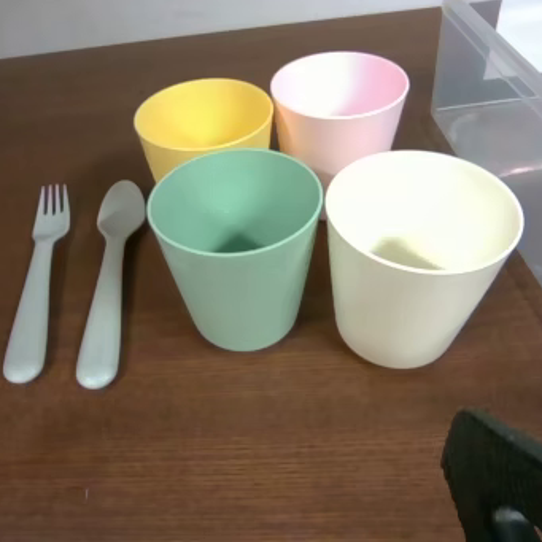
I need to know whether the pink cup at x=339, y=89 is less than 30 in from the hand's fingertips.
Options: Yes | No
Yes
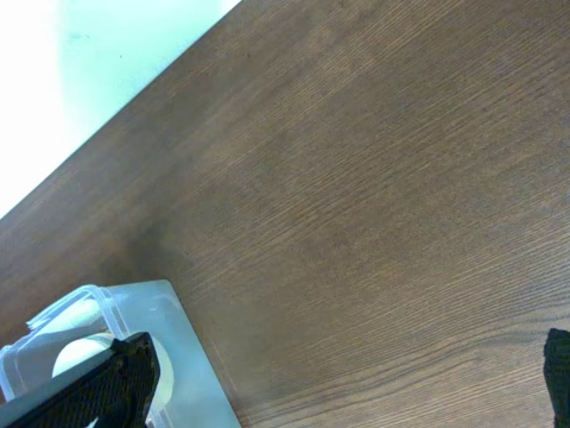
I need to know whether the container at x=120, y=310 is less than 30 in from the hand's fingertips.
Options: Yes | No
Yes
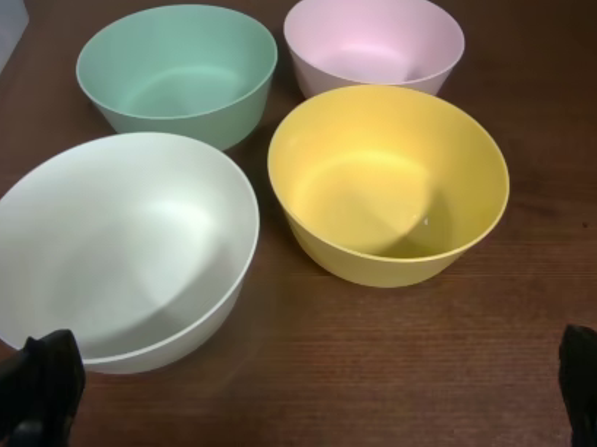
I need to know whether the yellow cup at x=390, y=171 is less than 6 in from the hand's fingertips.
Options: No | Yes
No
